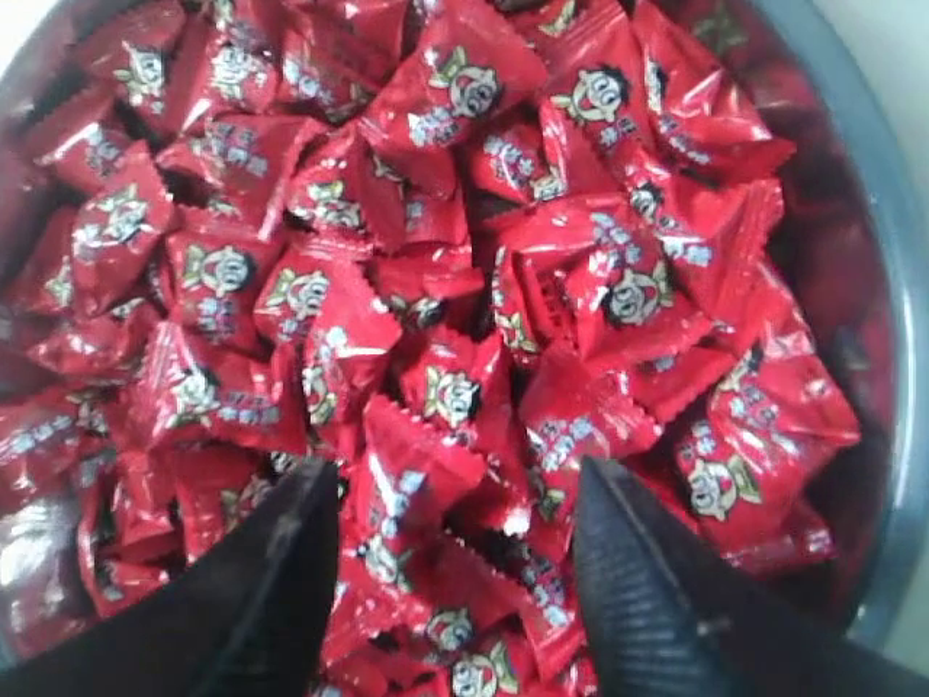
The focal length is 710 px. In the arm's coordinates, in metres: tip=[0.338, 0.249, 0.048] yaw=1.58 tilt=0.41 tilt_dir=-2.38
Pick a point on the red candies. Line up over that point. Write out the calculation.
Red candies: at (434, 291)
Where the gripper would land: (495, 467)
Gap right in the image ≈ -0.019 m
Gap up in the image ≈ 0.035 m
Image right, in the arm's axes = (cos(yaw), sin(yaw)) = (cos(1.58), sin(1.58)) = (-0.009, 1.000)
Image up, in the arm's axes = (-sin(yaw), cos(yaw)) = (-1.000, -0.009)
Move = gap right * image right + gap up * image up = -0.019 * (-0.009, 1.000) + 0.035 * (-1.000, -0.009) = (-0.035, -0.019) m
New position = tip + move = (0.338, 0.249) + (-0.035, -0.019) = (0.303, 0.230) m
Length of the move = sqrt((-0.035)^2 + (-0.019)^2) = 0.040 m
Lined up before moving (within 0.02 m)? 0.040 >= 0.02, so no
